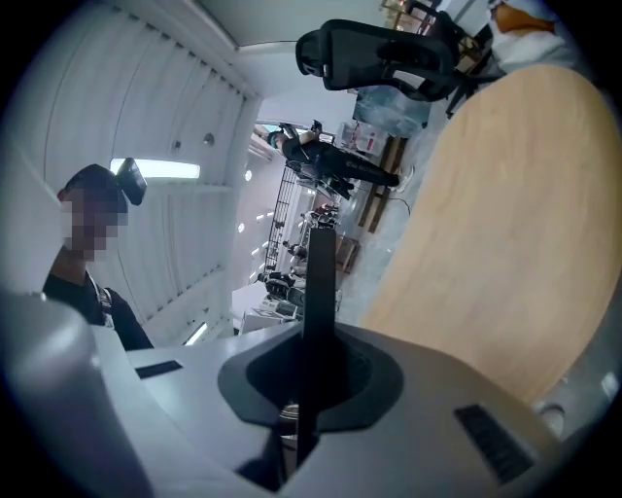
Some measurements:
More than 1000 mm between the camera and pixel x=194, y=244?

Yes

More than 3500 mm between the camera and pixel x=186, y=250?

No

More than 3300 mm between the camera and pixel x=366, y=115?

No

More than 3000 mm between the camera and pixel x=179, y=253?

No

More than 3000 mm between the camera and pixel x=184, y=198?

No

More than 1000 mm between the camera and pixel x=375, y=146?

Yes

